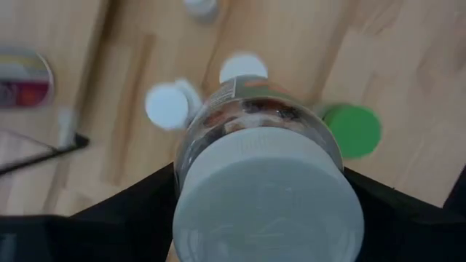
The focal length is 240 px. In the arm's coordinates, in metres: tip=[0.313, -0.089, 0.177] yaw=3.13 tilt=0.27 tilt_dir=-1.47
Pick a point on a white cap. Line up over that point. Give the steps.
White cap: pixel (218, 169)
Where the gripper would land: (256, 174)
Error right in the image ≈ -0.012 m
Error up in the image ≈ 0.014 m
Image right, in the arm's axes = (cos(yaw), sin(yaw)) = (cos(3.13), sin(3.13)) = (-1.000, 0.012)
Image up, in the arm's axes = (-sin(yaw), cos(yaw)) = (-0.012, -1.000)
Move = error right × image right + error up × image up = -0.012 × (-1.000, 0.012) + 0.014 × (-0.012, -1.000) = (0.012, -0.014) m
Target = tip + move = (0.313, -0.089) + (0.012, -0.014) = (0.325, -0.103) m
Distance to move = √(0.012² + (-0.014)²) = 0.018 m
Lined up already (within 0.02 m)? 0.018 < 0.02, so yes
